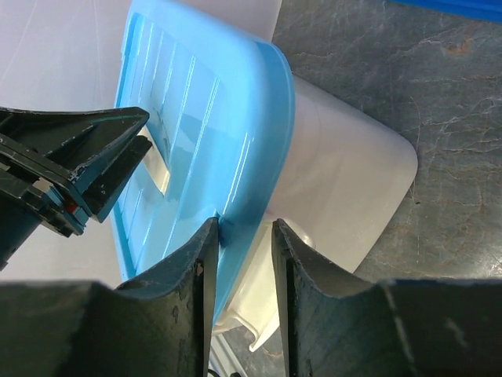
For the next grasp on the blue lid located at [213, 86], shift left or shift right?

left

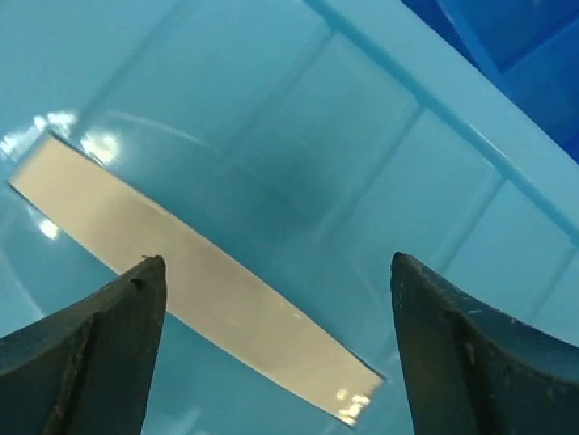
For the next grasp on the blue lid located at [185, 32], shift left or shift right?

left

